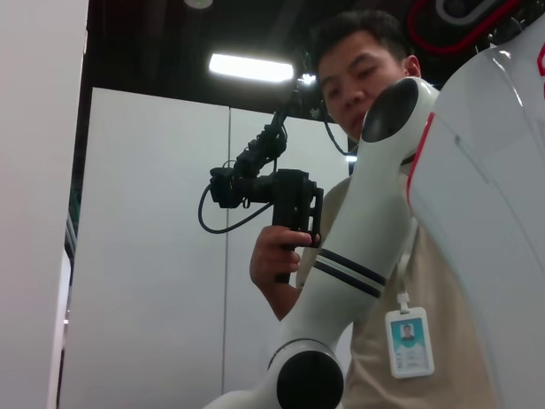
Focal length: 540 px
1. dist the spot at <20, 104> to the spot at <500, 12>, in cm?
74.6 centimeters
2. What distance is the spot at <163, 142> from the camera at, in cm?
135.3 centimeters
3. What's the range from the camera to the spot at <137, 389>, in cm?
112.0 centimeters
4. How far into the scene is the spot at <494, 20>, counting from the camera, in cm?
29.6 centimeters
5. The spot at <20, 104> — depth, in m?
0.836 meters
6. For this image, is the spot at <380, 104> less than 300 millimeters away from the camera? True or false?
false
